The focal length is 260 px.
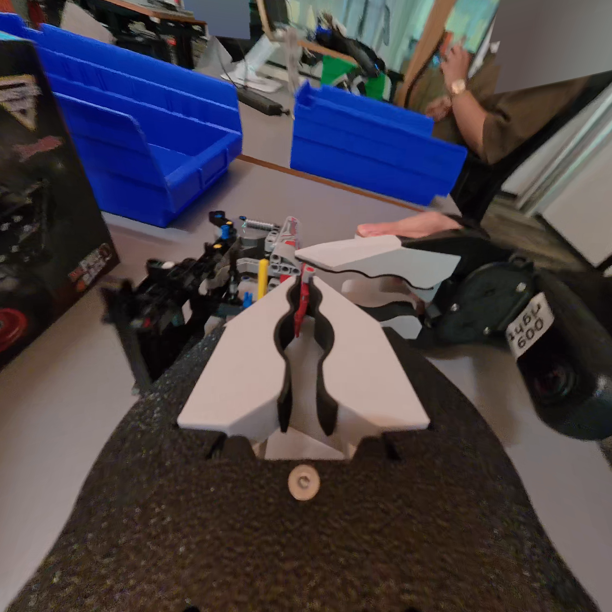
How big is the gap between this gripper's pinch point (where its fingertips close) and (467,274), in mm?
106

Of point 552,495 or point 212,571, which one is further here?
point 552,495

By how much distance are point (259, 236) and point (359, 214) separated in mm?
240

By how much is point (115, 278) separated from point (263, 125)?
1.787 feet

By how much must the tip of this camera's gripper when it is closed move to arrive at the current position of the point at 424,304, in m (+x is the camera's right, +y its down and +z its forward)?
(0.094, 0.013, 0.053)

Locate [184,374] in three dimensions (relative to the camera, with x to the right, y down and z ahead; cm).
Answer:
(-3.7, 2.1, 7.7)

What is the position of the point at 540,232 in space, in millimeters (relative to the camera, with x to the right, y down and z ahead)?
(2513, -792, 2756)

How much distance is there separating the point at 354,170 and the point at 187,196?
0.30 m

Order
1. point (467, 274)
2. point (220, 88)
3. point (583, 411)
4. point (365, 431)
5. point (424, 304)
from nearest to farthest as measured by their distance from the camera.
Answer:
point (365, 431)
point (583, 411)
point (467, 274)
point (424, 304)
point (220, 88)

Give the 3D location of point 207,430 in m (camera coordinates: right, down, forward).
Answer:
(-0.024, 0.031, 0.063)

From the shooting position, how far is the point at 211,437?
6.1cm

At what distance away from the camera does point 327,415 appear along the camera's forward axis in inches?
2.98

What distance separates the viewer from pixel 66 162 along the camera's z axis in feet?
0.51

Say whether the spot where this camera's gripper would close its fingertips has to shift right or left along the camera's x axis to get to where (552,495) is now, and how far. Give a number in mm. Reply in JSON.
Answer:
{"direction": "right", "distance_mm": 170}

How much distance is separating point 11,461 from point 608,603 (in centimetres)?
33.0

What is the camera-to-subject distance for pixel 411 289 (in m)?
0.20

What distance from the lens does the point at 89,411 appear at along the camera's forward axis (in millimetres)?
149

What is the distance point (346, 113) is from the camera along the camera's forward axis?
378mm

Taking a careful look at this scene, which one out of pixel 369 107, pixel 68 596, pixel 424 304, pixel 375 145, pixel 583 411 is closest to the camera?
pixel 68 596

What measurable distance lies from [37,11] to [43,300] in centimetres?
538.2

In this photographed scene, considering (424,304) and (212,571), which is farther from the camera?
(424,304)

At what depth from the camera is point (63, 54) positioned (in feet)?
1.09

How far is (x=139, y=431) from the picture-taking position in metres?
0.06

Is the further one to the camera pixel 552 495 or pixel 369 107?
pixel 369 107

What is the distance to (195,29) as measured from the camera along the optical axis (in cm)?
262.7

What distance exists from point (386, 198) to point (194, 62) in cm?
402.4

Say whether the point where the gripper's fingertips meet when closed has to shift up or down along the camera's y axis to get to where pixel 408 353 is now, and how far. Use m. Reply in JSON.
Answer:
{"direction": "down", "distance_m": 0.030}
